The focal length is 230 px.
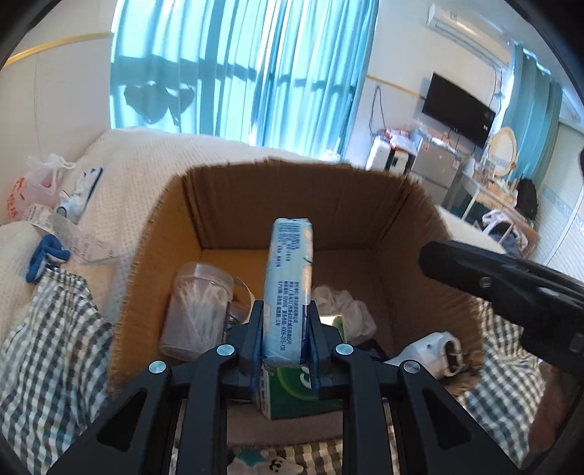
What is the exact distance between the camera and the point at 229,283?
0.208 meters

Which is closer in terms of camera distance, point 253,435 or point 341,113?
point 253,435

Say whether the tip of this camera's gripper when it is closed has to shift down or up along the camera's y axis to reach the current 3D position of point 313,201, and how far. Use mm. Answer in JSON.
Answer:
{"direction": "up", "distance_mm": 89}

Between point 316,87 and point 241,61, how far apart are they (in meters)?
0.694

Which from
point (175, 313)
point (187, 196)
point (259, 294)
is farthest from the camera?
point (259, 294)

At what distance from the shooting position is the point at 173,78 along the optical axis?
74.3cm

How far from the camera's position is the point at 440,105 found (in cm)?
119.1

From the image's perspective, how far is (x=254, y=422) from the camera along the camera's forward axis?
15.5cm

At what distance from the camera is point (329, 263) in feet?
1.019

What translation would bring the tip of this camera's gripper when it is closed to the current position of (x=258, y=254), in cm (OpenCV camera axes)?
(-3.4, -2.9, 17.9)

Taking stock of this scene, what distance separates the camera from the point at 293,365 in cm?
8.5

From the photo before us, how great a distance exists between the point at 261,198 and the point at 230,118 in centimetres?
164.9

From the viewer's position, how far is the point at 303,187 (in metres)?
0.230

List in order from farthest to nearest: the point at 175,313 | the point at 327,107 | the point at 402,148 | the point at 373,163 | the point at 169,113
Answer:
the point at 327,107
the point at 373,163
the point at 402,148
the point at 169,113
the point at 175,313

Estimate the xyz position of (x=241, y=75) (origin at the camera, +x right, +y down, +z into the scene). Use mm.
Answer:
(-332, -1377, 1355)

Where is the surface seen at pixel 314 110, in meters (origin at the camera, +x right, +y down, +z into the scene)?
(0.282, -1.250, 1.724)

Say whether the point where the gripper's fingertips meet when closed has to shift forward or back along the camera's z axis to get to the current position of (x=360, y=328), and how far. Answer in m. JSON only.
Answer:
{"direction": "forward", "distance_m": 0.095}

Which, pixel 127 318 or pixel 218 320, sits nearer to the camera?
pixel 127 318

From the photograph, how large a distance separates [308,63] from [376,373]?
7.070 ft

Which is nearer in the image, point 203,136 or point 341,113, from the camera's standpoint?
point 203,136

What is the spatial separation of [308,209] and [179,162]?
346 mm

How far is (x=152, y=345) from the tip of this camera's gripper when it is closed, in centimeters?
11.4

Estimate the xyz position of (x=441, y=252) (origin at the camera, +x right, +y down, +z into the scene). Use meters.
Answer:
(0.072, 0.001, 0.084)

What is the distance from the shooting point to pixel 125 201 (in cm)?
34.4

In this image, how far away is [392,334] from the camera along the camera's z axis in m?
0.253

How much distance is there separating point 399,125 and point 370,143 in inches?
12.35

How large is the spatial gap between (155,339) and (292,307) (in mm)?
136
